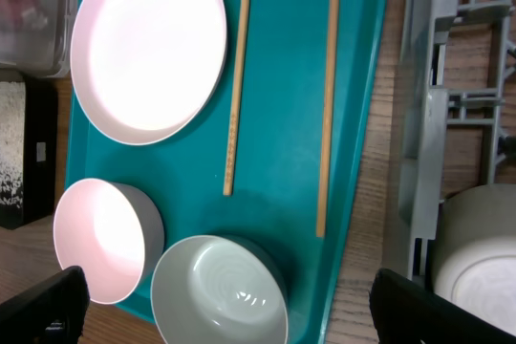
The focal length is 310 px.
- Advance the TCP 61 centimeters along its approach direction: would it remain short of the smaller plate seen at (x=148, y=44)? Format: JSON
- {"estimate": false}
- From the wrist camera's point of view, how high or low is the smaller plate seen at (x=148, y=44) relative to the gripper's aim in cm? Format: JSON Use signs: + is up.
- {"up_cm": 5.8}
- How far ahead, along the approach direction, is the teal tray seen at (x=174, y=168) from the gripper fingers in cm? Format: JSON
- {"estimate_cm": 20.7}
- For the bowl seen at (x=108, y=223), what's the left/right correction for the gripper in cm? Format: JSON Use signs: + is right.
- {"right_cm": -13.3}
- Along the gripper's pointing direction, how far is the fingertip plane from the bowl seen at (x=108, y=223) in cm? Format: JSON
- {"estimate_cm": 21.5}
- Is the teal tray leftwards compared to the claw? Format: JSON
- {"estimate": true}
